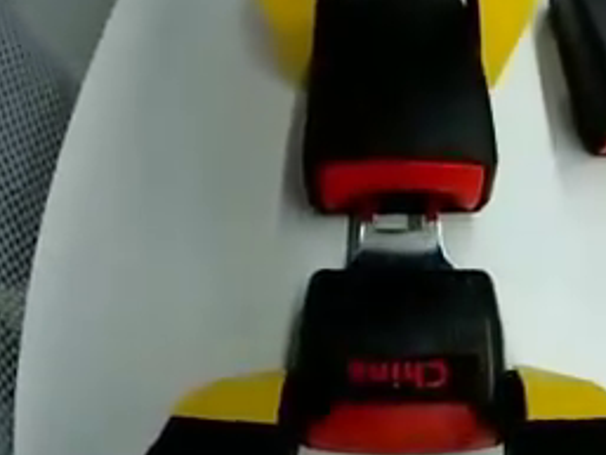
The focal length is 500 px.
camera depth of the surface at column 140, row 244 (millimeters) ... 164
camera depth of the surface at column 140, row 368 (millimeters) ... 151
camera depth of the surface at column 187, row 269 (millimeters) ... 159
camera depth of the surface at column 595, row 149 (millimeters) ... 144
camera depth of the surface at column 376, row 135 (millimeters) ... 132
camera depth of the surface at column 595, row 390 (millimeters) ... 88
